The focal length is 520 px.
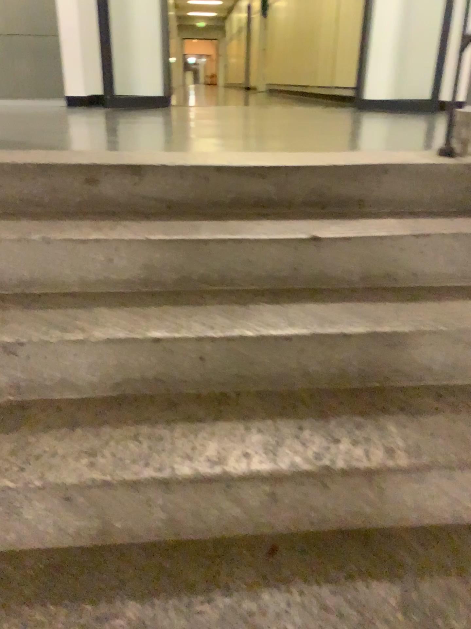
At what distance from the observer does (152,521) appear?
1.05 meters

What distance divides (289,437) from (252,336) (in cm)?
26

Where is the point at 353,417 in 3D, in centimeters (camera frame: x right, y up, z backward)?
(28, -26, -121)

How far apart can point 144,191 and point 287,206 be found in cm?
46

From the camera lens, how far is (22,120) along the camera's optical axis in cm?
269

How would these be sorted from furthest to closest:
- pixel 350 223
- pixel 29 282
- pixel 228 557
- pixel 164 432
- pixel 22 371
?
pixel 350 223 → pixel 29 282 → pixel 22 371 → pixel 164 432 → pixel 228 557

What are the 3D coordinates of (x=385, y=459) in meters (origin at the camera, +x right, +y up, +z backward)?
(0.32, -0.32, -1.08)

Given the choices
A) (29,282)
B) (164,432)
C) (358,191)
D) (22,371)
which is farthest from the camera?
(358,191)

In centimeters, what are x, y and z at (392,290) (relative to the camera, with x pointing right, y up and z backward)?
(47, 5, -152)

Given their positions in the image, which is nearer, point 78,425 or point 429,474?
point 429,474

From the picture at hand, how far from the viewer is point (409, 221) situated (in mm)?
1589

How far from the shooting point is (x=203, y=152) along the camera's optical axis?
1893 mm

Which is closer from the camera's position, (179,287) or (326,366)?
(326,366)

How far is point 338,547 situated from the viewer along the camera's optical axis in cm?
105

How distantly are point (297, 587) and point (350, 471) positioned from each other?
0.79 feet

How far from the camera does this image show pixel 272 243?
1.47 metres

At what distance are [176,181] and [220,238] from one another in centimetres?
34

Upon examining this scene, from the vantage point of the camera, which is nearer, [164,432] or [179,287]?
[164,432]

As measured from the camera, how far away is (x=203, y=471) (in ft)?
3.39

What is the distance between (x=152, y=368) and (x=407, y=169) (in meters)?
1.11

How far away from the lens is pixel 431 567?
102cm

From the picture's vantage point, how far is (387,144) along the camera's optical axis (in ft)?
7.93

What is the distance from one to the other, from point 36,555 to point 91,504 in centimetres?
16
